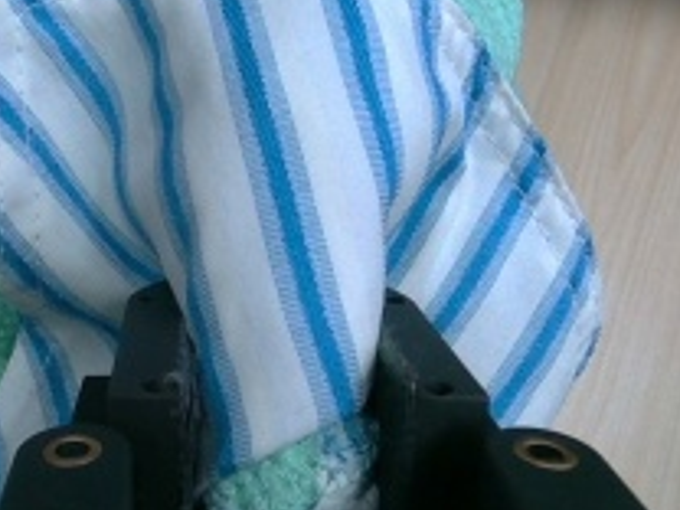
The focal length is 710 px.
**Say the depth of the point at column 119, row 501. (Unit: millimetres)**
59 millimetres

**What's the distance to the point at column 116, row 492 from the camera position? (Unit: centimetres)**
6.0 centimetres

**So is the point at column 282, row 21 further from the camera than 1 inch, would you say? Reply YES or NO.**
YES

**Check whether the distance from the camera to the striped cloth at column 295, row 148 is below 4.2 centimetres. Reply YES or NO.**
NO

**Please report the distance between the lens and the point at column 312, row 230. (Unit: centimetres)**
8.5 centimetres

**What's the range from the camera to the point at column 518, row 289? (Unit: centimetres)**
11.3 centimetres

